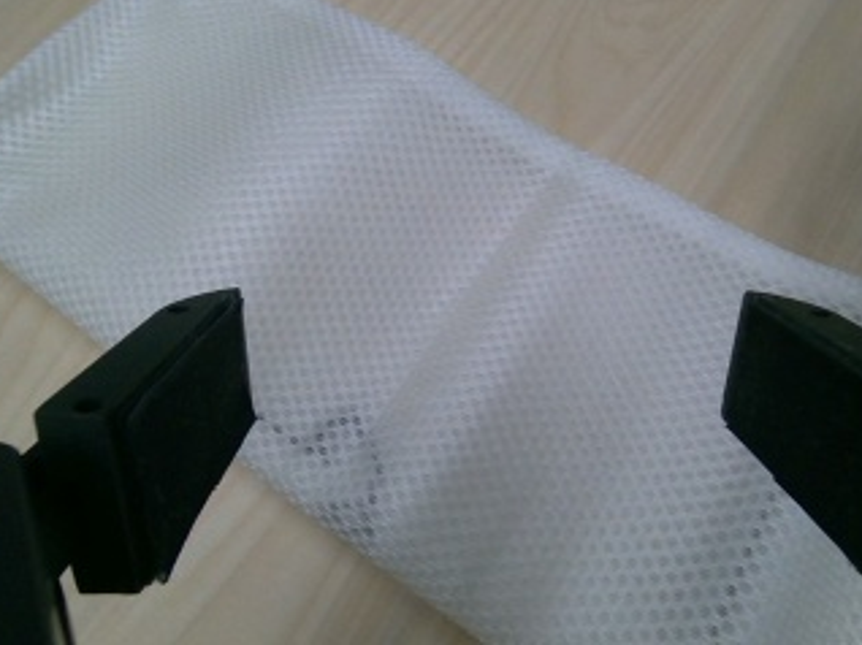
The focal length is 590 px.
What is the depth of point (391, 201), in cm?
21.1
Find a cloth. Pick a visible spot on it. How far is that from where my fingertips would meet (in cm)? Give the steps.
Where the fingertips would meet: at (500, 330), depth ≈ 11.2 cm
Cloth: at (226, 139), depth ≈ 22.2 cm
Forward = object depth - fingertip depth = 22.2 - 11.2 = 11.0 cm
Right of the fingertips ≈ -9.4 cm
Down from the fingertips ≈ -7.0 cm
Distance = √(forward² + right² + down²) = √(11.0² + (-9.4)² + (-7.0)²) = 16.1 cm
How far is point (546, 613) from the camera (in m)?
0.17
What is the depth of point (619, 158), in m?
0.21
